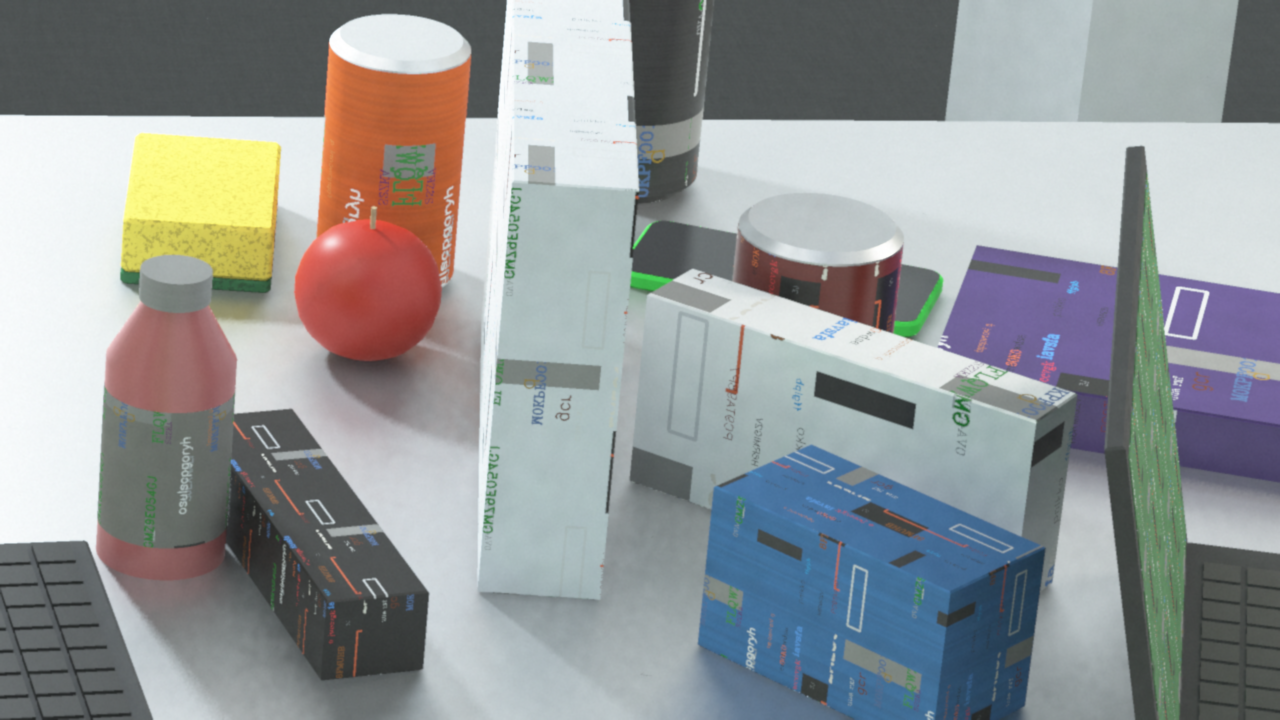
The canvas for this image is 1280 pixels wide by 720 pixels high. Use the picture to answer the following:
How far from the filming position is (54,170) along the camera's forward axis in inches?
107.01

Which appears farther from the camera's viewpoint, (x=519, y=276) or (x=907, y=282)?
(x=907, y=282)

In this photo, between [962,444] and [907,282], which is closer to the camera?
[962,444]

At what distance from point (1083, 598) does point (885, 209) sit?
421mm

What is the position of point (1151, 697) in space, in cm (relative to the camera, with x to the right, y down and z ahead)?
(19.5, 12.9, 211.4)

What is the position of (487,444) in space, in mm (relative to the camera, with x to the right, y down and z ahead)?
(-65, 36, 2349)

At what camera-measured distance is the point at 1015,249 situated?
2733 mm

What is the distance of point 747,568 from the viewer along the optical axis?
2.287m

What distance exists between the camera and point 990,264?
264.2 cm

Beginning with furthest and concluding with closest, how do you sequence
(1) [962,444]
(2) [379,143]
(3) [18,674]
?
(2) [379,143], (1) [962,444], (3) [18,674]

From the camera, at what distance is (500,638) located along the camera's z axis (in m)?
2.309

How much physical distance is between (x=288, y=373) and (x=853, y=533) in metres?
0.372

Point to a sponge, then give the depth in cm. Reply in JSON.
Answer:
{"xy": [203, 207], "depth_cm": 260.9}

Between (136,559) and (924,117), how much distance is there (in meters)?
2.860

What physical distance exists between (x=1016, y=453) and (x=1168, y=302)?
0.299 m

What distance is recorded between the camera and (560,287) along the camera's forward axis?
7.502 feet

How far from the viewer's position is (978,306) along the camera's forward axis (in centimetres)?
259.5

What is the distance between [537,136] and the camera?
2.312 m
